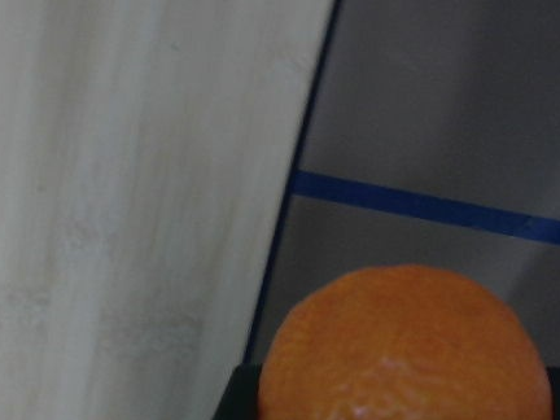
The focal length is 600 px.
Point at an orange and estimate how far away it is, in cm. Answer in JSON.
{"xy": [405, 388], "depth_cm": 12.4}
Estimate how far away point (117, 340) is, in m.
0.256
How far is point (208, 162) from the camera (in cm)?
24.2
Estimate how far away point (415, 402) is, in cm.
12.2
